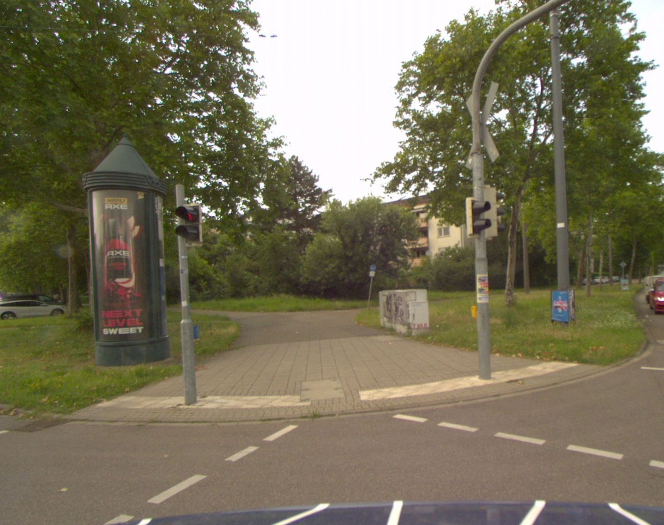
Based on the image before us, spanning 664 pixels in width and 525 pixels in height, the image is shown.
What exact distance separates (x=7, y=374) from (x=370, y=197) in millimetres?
28975

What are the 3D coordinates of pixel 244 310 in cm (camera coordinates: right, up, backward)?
(-567, -330, -2978)

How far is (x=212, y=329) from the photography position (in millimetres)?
18668

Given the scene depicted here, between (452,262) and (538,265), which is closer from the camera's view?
(452,262)

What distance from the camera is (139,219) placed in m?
10.5

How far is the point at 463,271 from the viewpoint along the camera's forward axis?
43775mm

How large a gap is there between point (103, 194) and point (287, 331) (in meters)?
8.72

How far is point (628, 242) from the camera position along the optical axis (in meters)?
51.9

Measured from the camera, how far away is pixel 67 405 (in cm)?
718

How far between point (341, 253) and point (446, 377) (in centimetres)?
2574

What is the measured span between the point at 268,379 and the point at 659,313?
51.0 feet

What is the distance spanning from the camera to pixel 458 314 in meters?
18.4

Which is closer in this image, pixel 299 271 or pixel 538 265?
pixel 299 271

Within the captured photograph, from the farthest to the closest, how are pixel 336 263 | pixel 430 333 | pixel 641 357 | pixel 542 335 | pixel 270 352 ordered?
pixel 336 263 → pixel 430 333 → pixel 270 352 → pixel 542 335 → pixel 641 357

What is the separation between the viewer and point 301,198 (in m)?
51.3

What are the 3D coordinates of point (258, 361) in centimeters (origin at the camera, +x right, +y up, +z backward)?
(-174, -252, -1094)

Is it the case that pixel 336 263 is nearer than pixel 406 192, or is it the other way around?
pixel 406 192

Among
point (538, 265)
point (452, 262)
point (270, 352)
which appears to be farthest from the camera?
point (538, 265)

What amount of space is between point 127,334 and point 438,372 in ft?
23.0

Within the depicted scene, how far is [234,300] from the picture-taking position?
3869 centimetres

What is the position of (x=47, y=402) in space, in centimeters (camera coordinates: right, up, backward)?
(-440, -225, -735)

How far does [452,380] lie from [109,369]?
766 cm

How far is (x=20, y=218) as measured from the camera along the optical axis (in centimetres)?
3347
